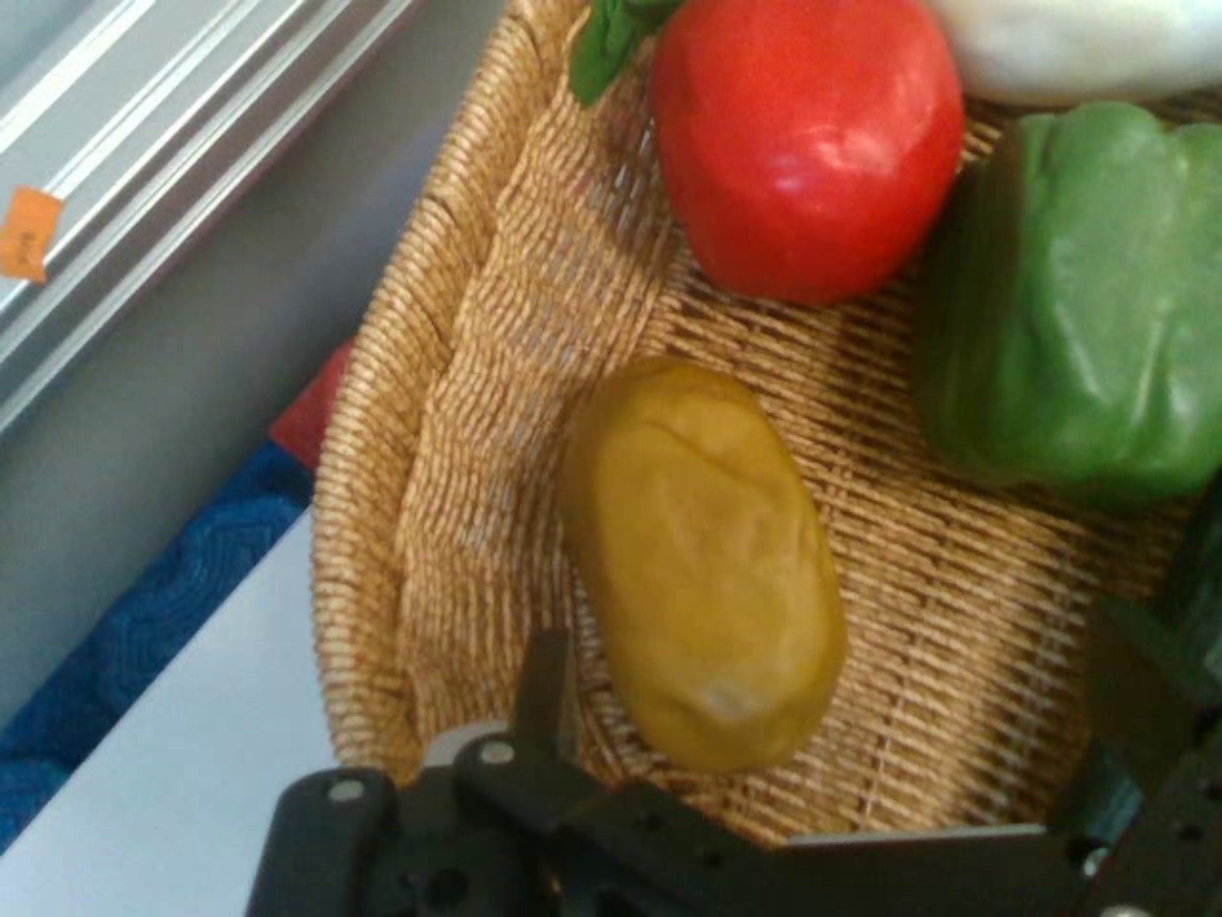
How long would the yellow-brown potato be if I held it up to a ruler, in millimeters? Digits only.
90
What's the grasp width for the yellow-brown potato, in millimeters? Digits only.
50
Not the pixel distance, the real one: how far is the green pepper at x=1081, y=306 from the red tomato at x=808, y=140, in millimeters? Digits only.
65
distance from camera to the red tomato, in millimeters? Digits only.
244
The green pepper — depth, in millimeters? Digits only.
228
